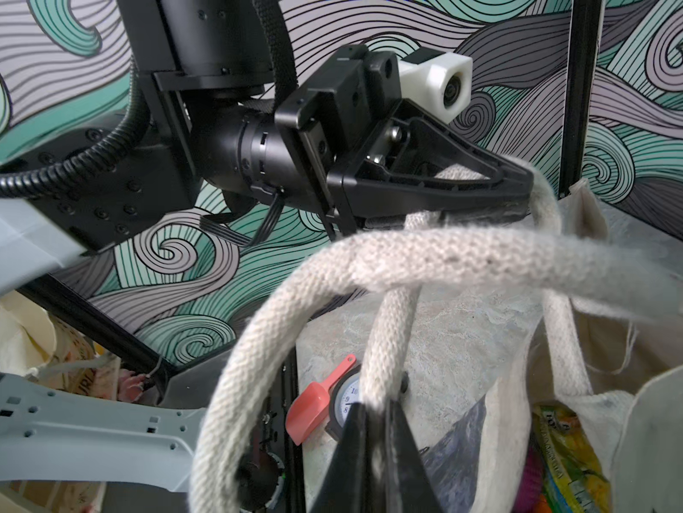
(1) Give a pixel on the candy packet, and its distance along the optical axis in inches. Write 'absent' for anything that's not in the picture.
Solution: <569, 452>, 10 inches
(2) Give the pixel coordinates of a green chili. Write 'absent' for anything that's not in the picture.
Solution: absent
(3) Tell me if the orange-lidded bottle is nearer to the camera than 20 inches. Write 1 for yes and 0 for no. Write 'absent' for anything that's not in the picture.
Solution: absent
(4) Estimate the camera's range to the point at <53, 497>. A rough figure will do.
Solution: Its depth is about 20 inches.
